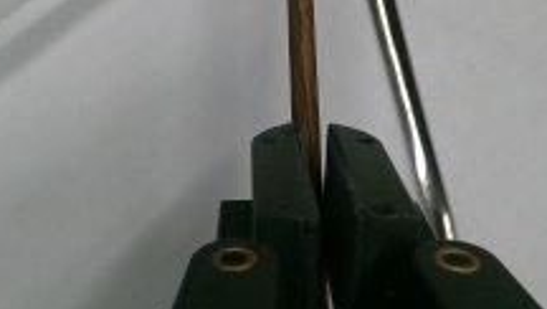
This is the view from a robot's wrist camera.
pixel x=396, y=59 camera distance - 159 millimeters
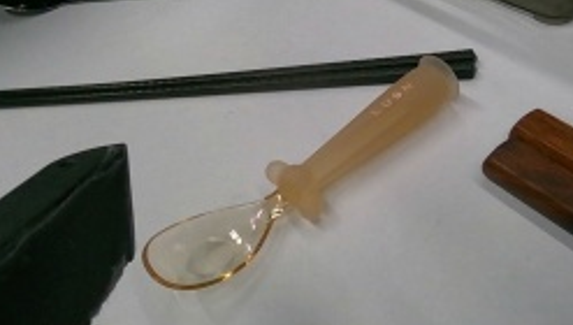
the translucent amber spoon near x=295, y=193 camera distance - 177 millimeters
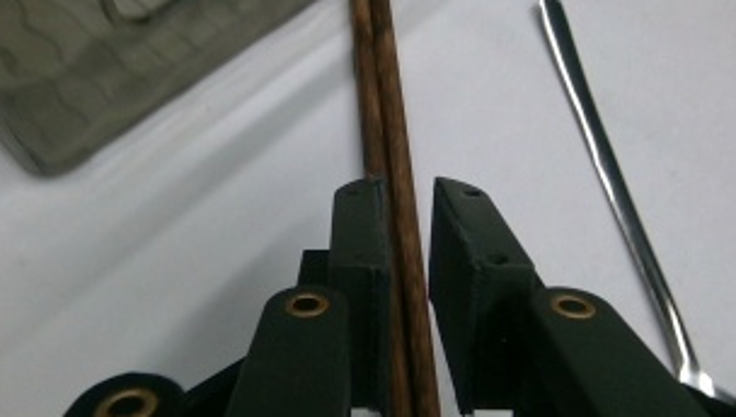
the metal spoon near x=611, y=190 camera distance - 157 millimeters
